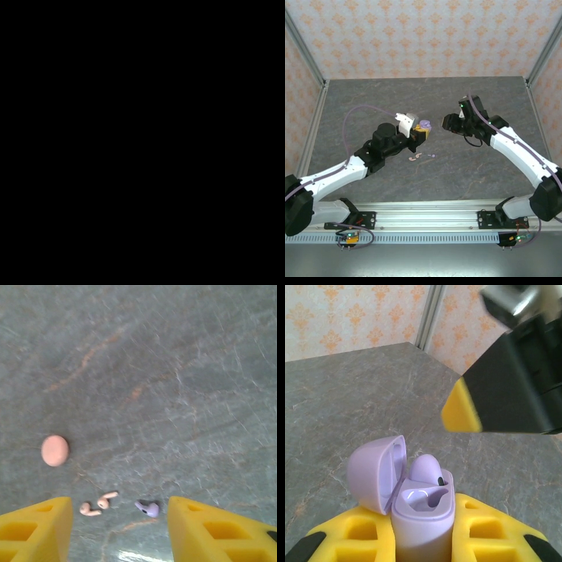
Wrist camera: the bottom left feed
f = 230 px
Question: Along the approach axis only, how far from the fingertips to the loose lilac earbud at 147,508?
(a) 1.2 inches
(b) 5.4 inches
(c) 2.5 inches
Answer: b

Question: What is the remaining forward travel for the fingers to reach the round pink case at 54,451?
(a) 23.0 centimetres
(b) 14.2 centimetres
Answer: a

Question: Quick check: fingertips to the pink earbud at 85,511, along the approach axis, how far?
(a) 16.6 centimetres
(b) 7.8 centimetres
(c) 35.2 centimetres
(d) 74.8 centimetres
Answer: a

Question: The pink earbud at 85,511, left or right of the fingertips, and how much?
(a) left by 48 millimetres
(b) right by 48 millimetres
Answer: a

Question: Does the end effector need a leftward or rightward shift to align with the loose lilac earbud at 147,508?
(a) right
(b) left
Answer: a

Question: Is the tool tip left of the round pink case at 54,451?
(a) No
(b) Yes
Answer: a

